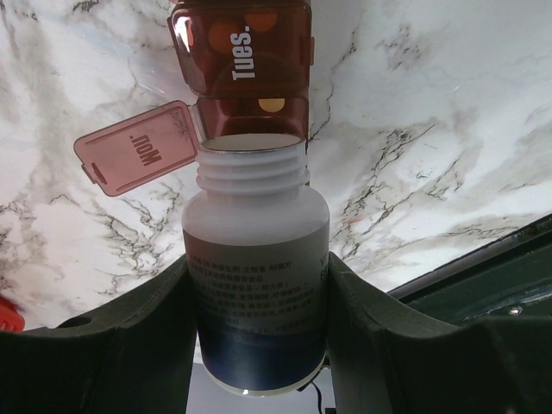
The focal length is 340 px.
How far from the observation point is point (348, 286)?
9.6cm

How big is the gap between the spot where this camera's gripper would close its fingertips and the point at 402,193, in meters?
0.084

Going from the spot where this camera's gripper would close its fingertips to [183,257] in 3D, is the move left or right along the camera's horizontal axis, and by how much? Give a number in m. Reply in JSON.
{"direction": "left", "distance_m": 0.029}

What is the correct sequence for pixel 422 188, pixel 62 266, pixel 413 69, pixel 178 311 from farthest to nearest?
pixel 62 266
pixel 422 188
pixel 413 69
pixel 178 311

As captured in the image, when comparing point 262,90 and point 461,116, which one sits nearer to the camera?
point 262,90

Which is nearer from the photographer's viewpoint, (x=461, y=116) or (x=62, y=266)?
(x=461, y=116)

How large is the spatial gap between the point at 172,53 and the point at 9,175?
131 mm

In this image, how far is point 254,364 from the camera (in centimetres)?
10.8

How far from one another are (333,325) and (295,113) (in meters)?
0.070

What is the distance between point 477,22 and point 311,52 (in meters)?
0.054

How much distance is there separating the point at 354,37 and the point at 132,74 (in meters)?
0.085

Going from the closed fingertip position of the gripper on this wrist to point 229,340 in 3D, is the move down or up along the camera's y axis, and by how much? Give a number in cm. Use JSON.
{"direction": "down", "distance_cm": 2.3}

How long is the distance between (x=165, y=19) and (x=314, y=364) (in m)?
0.129

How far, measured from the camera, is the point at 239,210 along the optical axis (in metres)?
0.098

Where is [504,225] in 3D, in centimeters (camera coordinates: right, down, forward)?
(13.6, 0.9, 20.1)

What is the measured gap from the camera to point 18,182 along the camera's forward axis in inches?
7.42

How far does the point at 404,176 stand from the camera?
0.558 feet

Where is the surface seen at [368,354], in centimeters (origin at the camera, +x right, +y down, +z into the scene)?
(1.5, 2.4, 5.7)

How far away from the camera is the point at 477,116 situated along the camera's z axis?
5.44 inches

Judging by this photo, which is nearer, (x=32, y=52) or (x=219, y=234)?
(x=219, y=234)

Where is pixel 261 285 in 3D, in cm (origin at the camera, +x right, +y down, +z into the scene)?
(-0.5, 2.2, 10.0)

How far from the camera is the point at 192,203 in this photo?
0.348ft

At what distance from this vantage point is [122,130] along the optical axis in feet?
0.359

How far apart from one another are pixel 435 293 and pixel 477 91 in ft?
0.672

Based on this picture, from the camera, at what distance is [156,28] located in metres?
0.115

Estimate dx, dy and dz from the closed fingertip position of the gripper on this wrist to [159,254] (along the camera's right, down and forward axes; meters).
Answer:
(-0.082, 0.013, 0.101)

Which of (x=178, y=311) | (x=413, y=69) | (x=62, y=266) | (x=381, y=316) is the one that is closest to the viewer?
(x=381, y=316)
